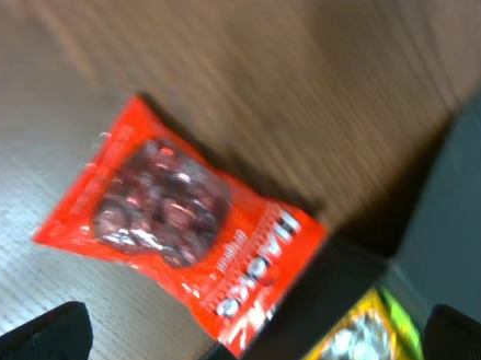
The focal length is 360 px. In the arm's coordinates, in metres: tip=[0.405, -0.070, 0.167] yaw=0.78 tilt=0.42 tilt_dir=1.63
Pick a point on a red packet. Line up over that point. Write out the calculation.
Red packet: pixel (156, 213)
Where the gripper would land: (190, 219)
Offset right in the picture ≈ -0.021 m
Offset up in the picture ≈ 0.003 m
Picture right, in the arm's axes = (cos(yaw), sin(yaw)) = (cos(0.78), sin(0.78)) = (0.711, 0.703)
Picture up, in the arm's axes = (-sin(yaw), cos(yaw)) = (-0.703, 0.711)
Move = offset right × picture right + offset up × picture up = -0.021 × (0.711, 0.703) + 0.003 × (-0.703, 0.711) = (-0.017, -0.013) m
Goal = tip + move = (0.405, -0.070) + (-0.017, -0.013) = (0.388, -0.083) m
Length of the move = √((-0.017)² + (-0.013)²) = 0.021 m
Lined up to begin with (within 0.02 m)? 0.021 ≥ 0.02, so no
